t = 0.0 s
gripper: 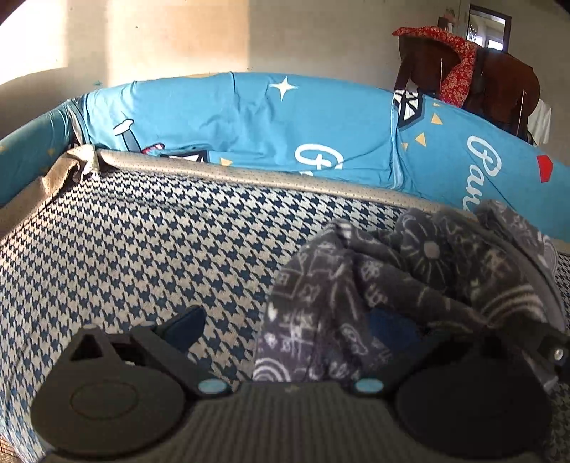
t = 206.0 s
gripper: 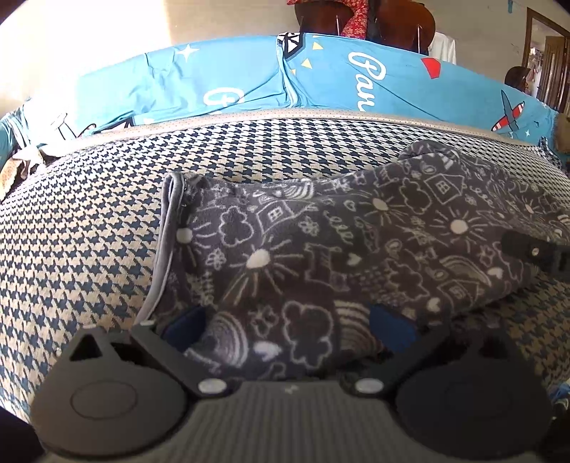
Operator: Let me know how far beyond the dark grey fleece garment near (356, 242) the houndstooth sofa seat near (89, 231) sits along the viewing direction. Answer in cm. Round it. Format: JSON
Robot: {"estimate_cm": 5}
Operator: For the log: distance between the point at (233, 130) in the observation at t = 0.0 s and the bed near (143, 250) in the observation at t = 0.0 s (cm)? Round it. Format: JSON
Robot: {"estimate_cm": 24}
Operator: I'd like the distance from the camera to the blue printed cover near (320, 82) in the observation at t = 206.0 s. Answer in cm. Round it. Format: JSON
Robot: {"estimate_cm": 44}
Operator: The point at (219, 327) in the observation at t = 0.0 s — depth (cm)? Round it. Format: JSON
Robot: {"estimate_cm": 24}
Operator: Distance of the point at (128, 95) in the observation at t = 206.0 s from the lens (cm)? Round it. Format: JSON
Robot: {"estimate_cm": 40}
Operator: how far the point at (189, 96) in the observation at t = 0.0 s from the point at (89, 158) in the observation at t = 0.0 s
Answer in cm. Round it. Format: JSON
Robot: {"estimate_cm": 25}
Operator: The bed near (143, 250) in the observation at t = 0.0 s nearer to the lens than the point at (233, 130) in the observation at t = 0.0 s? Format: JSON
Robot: {"estimate": true}
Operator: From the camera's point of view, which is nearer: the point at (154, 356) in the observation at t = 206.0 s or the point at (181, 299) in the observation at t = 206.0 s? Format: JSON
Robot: {"estimate": "point at (154, 356) in the observation at t = 206.0 s"}
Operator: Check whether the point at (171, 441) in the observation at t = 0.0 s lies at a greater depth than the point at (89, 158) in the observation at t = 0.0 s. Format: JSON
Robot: {"estimate": false}
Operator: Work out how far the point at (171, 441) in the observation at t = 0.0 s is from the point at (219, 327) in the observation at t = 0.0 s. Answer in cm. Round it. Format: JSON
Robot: {"estimate_cm": 21}
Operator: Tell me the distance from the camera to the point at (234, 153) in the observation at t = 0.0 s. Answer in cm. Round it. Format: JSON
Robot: {"estimate_cm": 42}
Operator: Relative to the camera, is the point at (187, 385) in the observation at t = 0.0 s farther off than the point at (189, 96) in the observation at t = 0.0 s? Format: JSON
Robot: {"estimate": false}
